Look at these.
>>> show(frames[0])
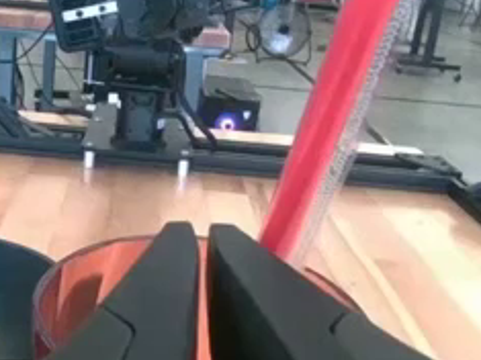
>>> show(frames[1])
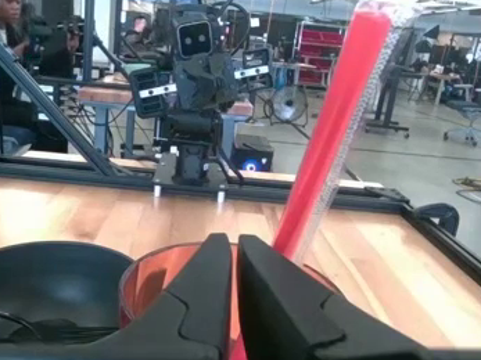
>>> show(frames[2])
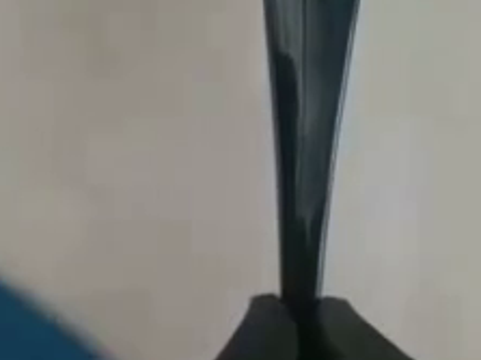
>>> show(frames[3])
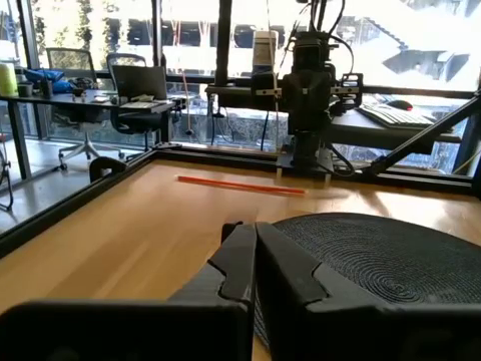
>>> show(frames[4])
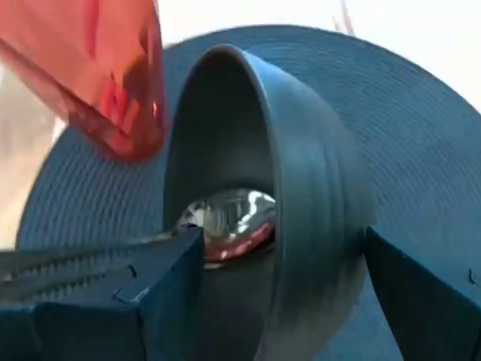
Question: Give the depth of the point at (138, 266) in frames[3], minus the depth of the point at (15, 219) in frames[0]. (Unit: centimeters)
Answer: -17.9cm

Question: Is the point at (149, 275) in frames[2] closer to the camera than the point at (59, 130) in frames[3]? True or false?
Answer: true

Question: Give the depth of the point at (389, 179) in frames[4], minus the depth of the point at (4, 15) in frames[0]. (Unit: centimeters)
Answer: -142.9cm

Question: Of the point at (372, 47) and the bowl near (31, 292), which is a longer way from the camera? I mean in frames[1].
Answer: the bowl near (31, 292)

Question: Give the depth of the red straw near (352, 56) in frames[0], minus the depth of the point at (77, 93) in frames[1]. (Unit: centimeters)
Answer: -165.9cm

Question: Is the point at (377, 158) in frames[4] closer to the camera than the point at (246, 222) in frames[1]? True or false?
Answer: true

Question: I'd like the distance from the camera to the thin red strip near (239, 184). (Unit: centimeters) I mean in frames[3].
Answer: 68.5cm

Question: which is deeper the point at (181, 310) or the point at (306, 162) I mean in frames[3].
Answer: the point at (306, 162)

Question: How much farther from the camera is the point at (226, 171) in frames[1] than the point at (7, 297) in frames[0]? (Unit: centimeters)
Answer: 41.3cm

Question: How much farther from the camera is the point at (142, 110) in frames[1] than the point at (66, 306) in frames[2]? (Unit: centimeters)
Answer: 36.7cm

